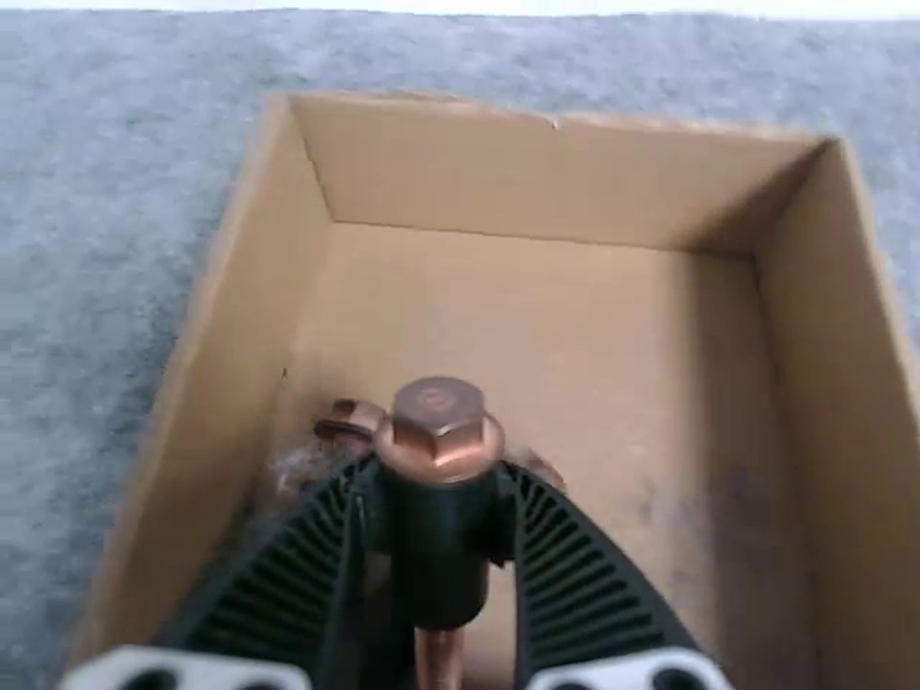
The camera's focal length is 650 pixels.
Could a parallel gripper set to 0.032 meters close around the copper bolt located at 439,437? True or false? true
What depth would a depth sensor at the camera report for the copper bolt located at 439,437 in m? Digits only. 0.095
